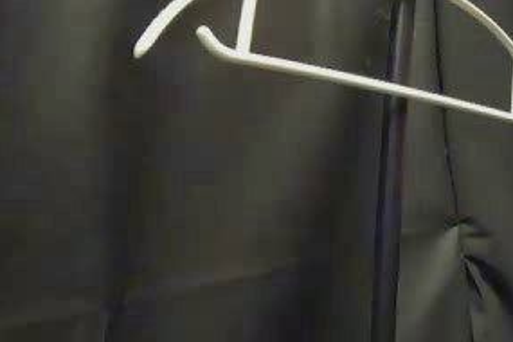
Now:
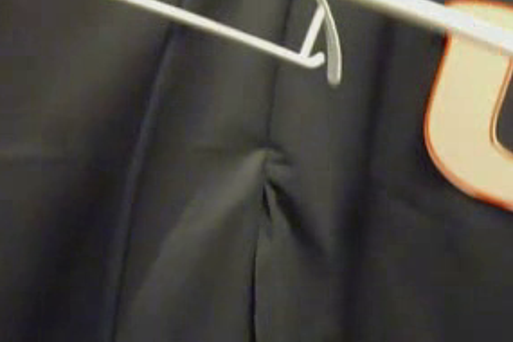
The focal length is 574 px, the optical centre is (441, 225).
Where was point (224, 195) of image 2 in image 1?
[428, 279]
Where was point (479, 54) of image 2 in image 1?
out of view
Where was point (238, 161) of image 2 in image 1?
[434, 242]
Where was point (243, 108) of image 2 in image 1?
[426, 189]
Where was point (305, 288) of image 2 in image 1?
out of view
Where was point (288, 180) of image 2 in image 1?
[487, 251]
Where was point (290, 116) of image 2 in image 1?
[473, 187]
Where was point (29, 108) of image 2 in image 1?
[221, 222]
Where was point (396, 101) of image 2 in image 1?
out of view
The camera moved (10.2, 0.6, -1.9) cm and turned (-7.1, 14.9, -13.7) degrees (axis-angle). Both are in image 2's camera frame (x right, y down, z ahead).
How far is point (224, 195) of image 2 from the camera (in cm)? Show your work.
In image 1: (428, 279)
Lens distortion: too large to triangulate
Depth ≈ 89.7 cm
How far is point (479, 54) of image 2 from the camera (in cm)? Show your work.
In image 1: out of view, so can't triangulate
Depth ≈ 79.7 cm
